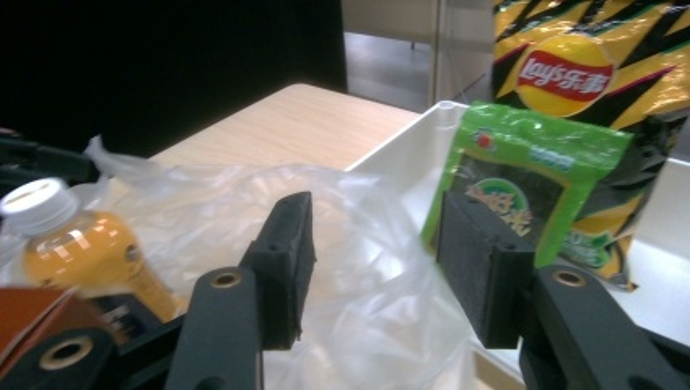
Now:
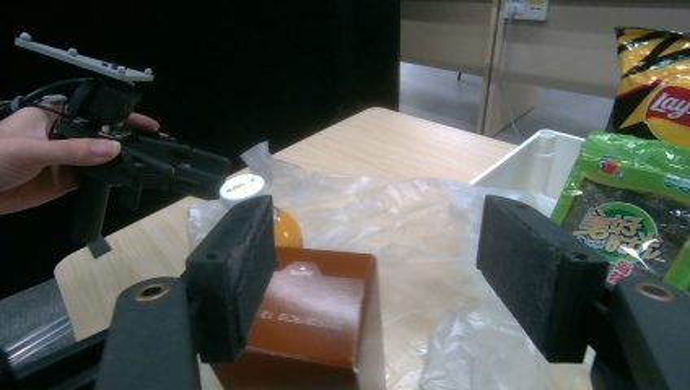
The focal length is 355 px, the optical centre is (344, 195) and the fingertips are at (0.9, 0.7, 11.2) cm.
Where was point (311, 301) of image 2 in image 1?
out of view
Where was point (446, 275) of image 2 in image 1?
[327, 266]
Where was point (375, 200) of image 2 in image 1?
[243, 192]
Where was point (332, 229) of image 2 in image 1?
[199, 228]
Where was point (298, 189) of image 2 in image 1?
[154, 186]
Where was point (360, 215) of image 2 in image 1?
[232, 208]
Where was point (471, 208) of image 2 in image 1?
[343, 194]
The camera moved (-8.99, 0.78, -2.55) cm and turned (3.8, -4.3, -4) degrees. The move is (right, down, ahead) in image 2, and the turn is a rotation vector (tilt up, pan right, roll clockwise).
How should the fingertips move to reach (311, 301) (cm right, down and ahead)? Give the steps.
In image 1: out of view, so can't triangulate
Depth ≈ 12.2 cm
Right of the camera = (x - centre x) × depth / focal length = (311 - 344) × 12.2 / 355 = -1.1 cm
Down from the camera = (y - centre y) × depth / focal length = (301 - 195) × 12.2 / 355 = 3.6 cm
Offset = (right, down, depth) - fingertips = (-1.1, 3.6, 12.2) - (0.9, 0.7, 11.2) = (-2.0, 2.9, 1.0) cm
If I closed now, would that point be between the fingertips? no
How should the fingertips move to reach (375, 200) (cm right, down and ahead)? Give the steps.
In image 1: (243, 192)
Lens distortion: small
Corrected for the turn = (243, 192) rotated by (-3.8, 4.3, 4) degrees = (271, 209)
Parallax in x = 271 - 375 = -104 px
Pixels from centre = 271 - 344 = -73 px
Depth = (focal length × move right - pixels from centre × move ahead) / parallax = (355 × (-8.99) - (-73) × (-2.55)) / (-104) = (-3191.45 - 186.15) / (-104) = -3377.6 / (-104) = 32.5 cm
Right of the camera = (x - centre x) × depth / focal length = (375 - 344) × 32.5 / 355 = 2.8 cm
Down from the camera = (y - centre y) × depth / focal length = (200 - 195) × 32.5 / 355 = 0.5 cm
Offset = (right, down, depth) - fingertips = (2.8, 0.5, 32.5) - (0.9, 0.7, 11.2) = (1.9, -0.2, 21.3) cm
If I closed now, would that point be between the fingertips? no
